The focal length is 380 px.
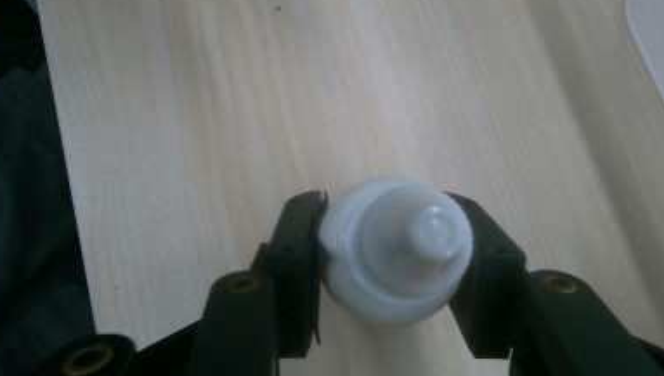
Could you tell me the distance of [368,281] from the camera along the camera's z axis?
0.076 metres

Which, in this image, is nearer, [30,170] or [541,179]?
[541,179]

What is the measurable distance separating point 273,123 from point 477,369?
0.354 ft

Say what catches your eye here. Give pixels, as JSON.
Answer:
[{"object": "small white bottle", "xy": [401, 269]}]

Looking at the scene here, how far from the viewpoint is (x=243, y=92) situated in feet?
0.448

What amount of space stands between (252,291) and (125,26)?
0.123 meters

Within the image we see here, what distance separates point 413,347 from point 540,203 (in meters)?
0.067

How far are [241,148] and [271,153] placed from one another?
10 mm

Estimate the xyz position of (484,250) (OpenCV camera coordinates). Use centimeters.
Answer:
(3.1, 1.3, 7.5)

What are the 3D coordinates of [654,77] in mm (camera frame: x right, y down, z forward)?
(123, -42, 139)

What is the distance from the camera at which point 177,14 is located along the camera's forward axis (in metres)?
0.142

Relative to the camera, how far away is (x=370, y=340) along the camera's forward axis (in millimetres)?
122

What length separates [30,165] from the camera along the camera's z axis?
17.0 cm

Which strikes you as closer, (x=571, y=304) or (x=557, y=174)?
(x=571, y=304)

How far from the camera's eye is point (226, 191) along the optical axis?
0.130 metres

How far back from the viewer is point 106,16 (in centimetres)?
14.1

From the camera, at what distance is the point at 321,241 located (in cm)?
8.4

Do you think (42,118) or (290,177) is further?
(42,118)
